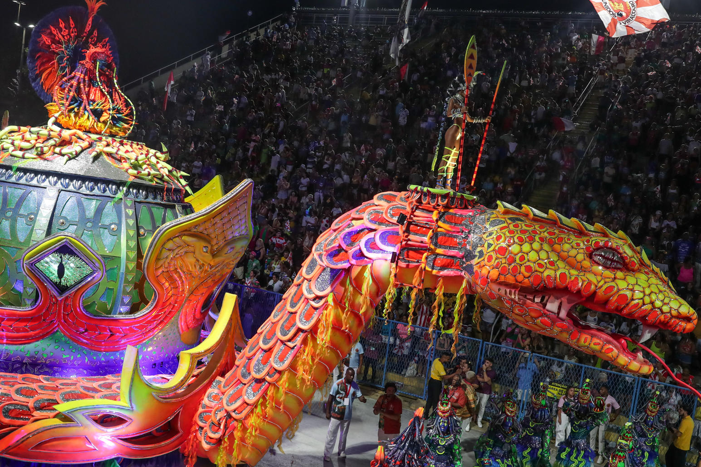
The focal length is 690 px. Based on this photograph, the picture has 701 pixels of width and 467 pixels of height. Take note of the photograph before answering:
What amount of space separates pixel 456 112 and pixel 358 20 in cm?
1801

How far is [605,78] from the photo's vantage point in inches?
631

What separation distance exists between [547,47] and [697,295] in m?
9.05

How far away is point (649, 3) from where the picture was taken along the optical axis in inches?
561

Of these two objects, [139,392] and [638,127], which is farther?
[638,127]

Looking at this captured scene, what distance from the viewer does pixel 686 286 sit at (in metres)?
11.1

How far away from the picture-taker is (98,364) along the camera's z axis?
626 centimetres

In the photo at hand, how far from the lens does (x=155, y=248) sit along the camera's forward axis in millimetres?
6038

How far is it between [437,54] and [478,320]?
13638mm

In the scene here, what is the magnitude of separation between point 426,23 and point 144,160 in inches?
648

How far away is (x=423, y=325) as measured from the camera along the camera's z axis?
11.5 meters

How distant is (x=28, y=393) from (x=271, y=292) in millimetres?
6525

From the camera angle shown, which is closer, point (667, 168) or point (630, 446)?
point (630, 446)

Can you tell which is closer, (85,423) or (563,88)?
(85,423)

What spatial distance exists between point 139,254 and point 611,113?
36.9 feet

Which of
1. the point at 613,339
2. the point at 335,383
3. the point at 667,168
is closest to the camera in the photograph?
the point at 613,339

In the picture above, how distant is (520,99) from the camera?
1548 centimetres

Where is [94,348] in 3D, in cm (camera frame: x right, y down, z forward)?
(-230, 104, 620)

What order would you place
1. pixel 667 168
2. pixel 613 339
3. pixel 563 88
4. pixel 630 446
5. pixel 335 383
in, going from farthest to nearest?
pixel 563 88 → pixel 667 168 → pixel 335 383 → pixel 630 446 → pixel 613 339

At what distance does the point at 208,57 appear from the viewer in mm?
20447

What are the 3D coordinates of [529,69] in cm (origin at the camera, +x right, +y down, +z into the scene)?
(449, -412, 1717)

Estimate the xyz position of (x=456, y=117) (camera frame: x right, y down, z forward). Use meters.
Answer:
(0.91, -0.99, 5.84)

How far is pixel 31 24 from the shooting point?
532 inches
